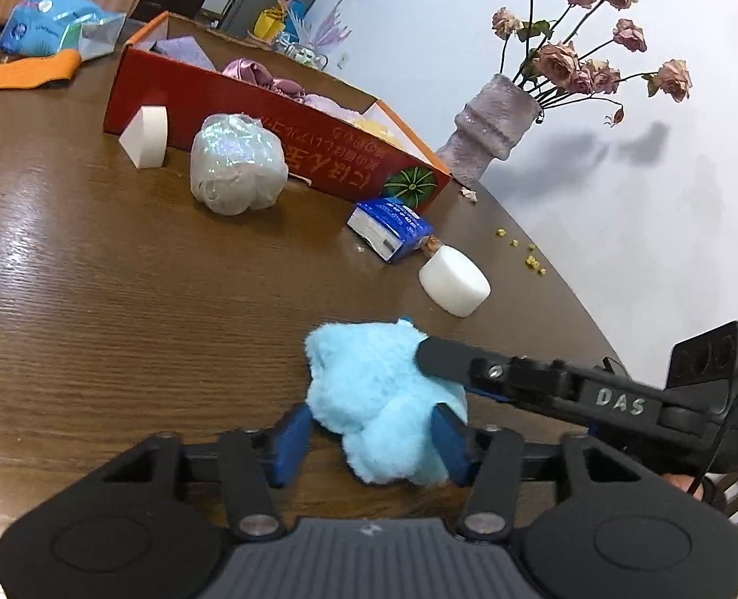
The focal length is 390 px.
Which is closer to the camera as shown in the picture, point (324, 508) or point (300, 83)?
point (324, 508)

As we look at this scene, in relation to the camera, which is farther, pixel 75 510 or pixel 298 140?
pixel 298 140

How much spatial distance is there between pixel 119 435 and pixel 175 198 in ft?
0.529

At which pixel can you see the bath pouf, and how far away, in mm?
[238, 171], 216 mm

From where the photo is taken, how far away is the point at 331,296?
0.803 ft

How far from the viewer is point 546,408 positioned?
13.3cm

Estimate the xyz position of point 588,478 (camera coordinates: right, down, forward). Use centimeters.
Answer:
(4.8, 3.8, 6.8)

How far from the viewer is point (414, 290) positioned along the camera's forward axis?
315 mm

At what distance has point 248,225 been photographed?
0.247m

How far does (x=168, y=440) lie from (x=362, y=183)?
30.3 cm

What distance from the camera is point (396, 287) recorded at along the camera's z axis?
0.990 feet

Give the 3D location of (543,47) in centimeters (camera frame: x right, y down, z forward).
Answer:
(27.2, -40.1, 47.1)

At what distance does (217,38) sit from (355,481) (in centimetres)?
48.2

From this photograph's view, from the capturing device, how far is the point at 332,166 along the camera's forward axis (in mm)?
325

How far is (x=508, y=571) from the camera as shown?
45 millimetres

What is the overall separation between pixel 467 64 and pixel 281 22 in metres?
1.703

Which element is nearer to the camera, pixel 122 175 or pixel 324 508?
pixel 324 508

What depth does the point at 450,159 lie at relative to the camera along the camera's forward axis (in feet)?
2.403

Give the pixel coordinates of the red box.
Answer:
(251,111)
